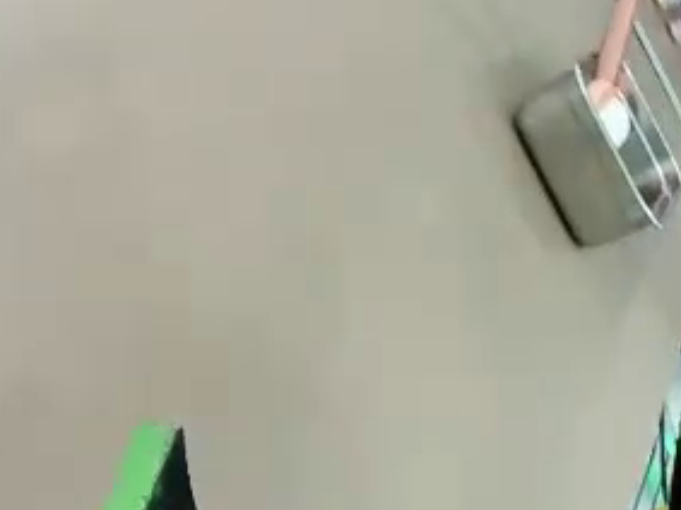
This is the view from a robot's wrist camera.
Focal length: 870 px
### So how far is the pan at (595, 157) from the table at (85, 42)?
From the pan at (595, 157) to the table at (85, 42) it is 354 millimetres.

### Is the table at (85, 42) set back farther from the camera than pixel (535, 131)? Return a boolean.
False

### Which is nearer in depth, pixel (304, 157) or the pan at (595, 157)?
Of the pan at (595, 157) and pixel (304, 157), the one nearer the lens is pixel (304, 157).

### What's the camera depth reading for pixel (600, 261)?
The camera is separated from pixel (600, 261) by 596 millimetres.

